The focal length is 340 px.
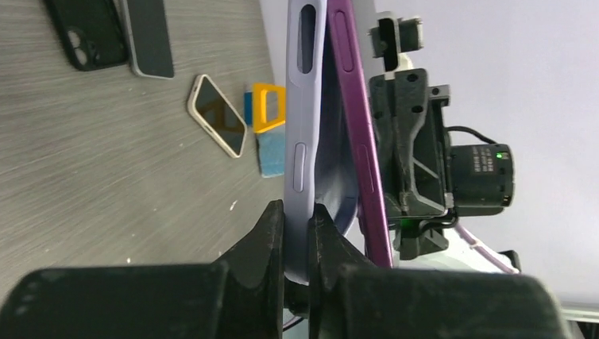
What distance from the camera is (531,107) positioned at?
0.70 meters

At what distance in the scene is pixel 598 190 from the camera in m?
0.72

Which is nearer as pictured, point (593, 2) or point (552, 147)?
point (593, 2)

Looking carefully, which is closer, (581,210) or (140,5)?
(140,5)

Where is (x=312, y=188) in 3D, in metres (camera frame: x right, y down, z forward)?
(0.005, 0.007, 0.120)

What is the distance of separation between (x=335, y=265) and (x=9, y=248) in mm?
333

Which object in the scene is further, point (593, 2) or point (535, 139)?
point (535, 139)

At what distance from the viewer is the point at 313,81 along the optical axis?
0.11 metres

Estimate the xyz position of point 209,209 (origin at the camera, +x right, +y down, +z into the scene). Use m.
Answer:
(-0.145, 0.065, 0.552)

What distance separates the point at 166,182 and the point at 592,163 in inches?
32.55

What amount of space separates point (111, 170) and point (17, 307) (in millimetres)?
401

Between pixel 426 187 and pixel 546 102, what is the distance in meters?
0.65

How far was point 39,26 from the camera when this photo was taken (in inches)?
12.58

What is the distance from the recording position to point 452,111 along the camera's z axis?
2.469ft

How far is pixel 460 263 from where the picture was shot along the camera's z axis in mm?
385

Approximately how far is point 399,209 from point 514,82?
2.124 feet

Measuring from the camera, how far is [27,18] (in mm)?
310

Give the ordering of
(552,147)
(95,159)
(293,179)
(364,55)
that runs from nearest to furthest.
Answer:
(293,179), (364,55), (95,159), (552,147)

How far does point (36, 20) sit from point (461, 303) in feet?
1.37

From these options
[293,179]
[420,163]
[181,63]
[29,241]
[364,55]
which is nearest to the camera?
[293,179]

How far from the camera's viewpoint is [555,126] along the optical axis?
701 mm

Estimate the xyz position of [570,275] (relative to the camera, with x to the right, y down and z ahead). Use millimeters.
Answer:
(641, 250, 804)

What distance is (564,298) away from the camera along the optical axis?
828mm
